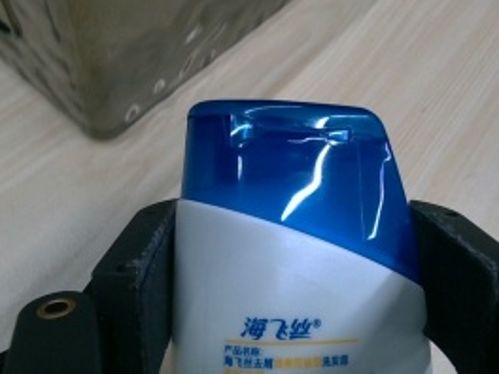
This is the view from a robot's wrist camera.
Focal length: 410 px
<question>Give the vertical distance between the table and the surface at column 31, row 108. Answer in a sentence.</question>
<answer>Its height is 0 mm.</answer>
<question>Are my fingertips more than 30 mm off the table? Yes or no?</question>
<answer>Yes.</answer>
